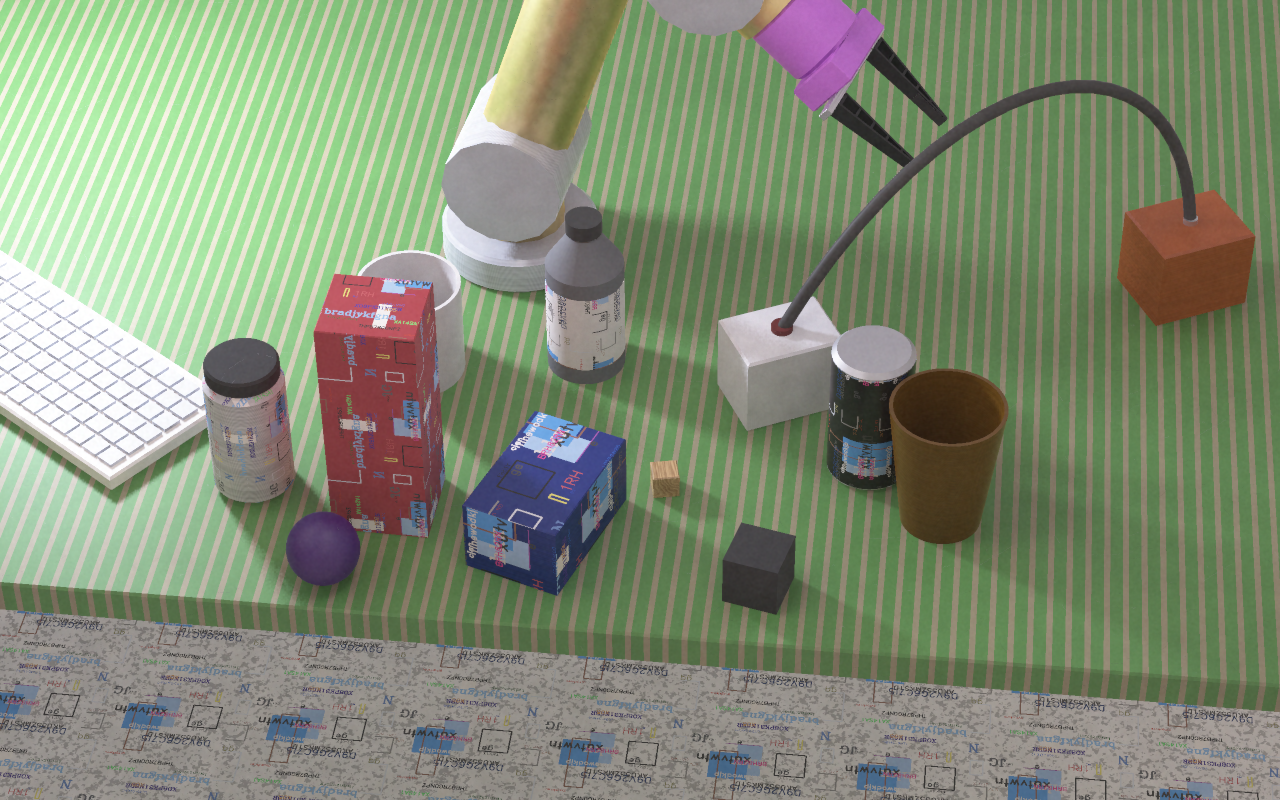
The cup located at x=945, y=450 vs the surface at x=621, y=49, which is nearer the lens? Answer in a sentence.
In the depth comparison of the cup located at x=945, y=450 and the surface at x=621, y=49, the closer one is the cup located at x=945, y=450.
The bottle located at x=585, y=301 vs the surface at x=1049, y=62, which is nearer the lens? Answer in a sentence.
In the depth comparison of the bottle located at x=585, y=301 and the surface at x=1049, y=62, the closer one is the bottle located at x=585, y=301.
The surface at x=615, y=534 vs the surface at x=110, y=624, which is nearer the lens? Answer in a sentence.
In the depth comparison of the surface at x=615, y=534 and the surface at x=110, y=624, the closer one is the surface at x=615, y=534.
